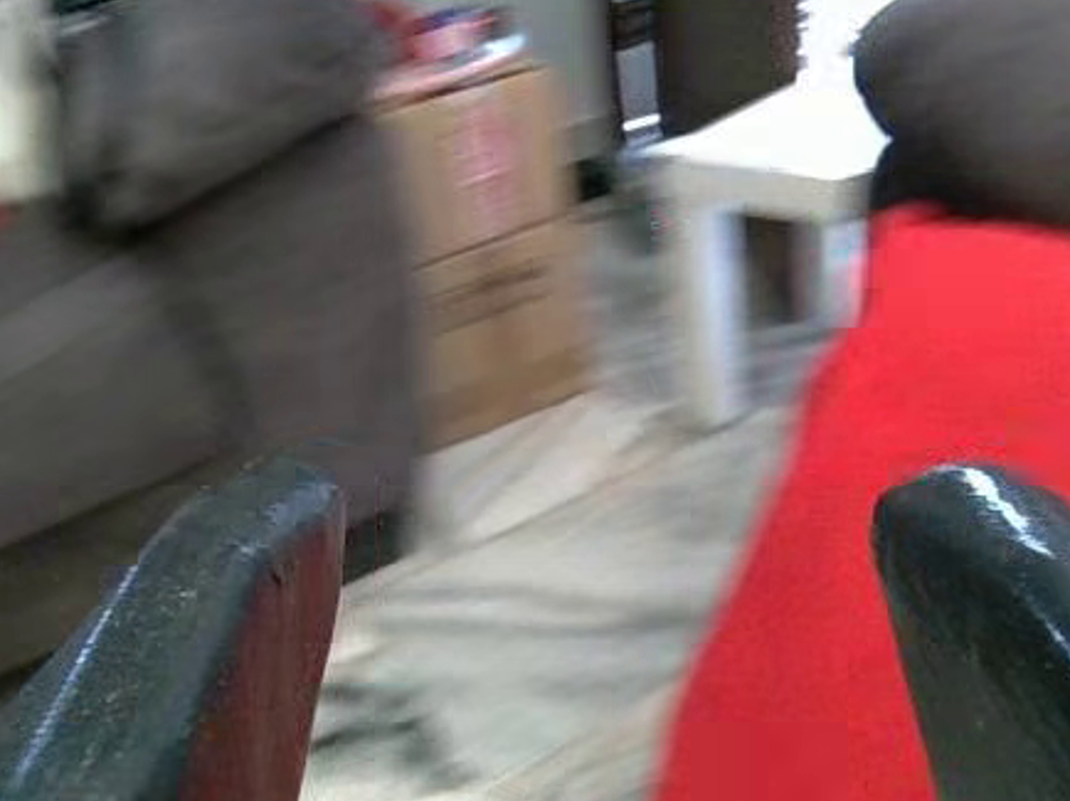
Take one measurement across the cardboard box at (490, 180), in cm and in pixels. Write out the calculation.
True span ≈ 16.7 cm
Endpoints: (462, 90), (508, 234)
Span in pixels = sqrt((508 - 462)^2 + (234 - 90)^2) = 151 px
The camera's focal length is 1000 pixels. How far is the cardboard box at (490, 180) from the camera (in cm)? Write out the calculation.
Depth = focal length * true span / span in pixels = 1000 * 16.7 / 151 = 110.6 cm
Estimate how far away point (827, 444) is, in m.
0.48
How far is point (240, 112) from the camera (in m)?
0.79
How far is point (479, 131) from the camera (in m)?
1.10
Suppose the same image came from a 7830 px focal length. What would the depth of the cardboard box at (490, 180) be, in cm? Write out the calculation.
Depth = focal length * true span / span in pixels = 7830 * 16.7 / 151 = 866.0 cm
